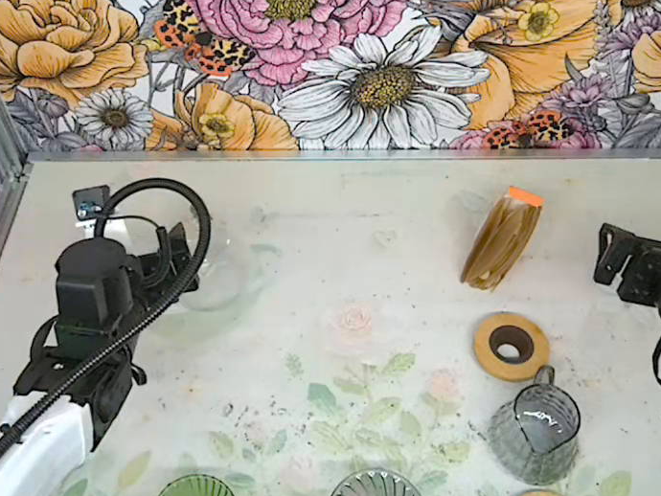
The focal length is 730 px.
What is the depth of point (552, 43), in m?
1.113
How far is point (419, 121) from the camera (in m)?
1.242
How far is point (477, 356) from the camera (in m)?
0.988
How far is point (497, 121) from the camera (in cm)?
125.3
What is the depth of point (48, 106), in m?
1.215
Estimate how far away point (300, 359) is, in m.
0.995
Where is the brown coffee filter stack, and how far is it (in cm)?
(504, 237), 104.4 cm
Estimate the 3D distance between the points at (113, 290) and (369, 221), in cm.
58.4
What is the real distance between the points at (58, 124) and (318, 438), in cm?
71.1
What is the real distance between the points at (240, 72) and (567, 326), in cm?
62.9
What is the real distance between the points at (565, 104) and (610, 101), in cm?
7.4
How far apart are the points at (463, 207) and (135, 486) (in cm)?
64.5
